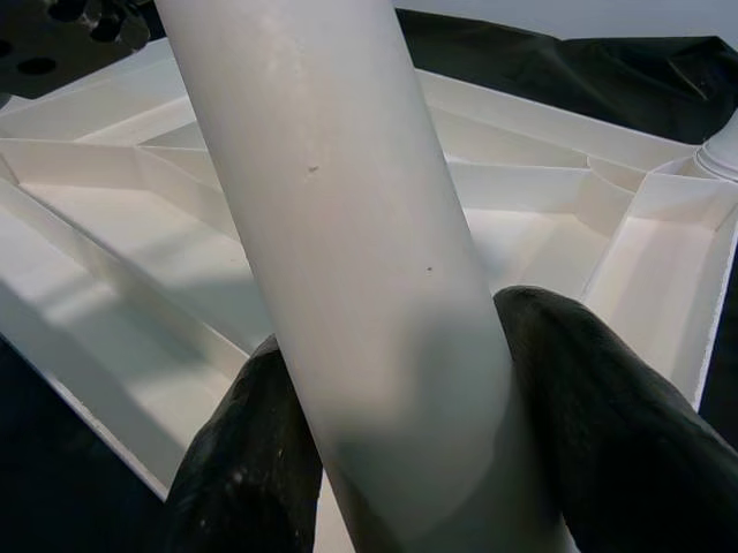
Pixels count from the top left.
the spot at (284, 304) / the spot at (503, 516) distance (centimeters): 4
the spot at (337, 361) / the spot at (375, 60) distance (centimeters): 4
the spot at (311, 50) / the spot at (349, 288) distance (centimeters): 3
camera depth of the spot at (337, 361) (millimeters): 64
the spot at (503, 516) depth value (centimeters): 7
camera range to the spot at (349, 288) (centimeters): 6
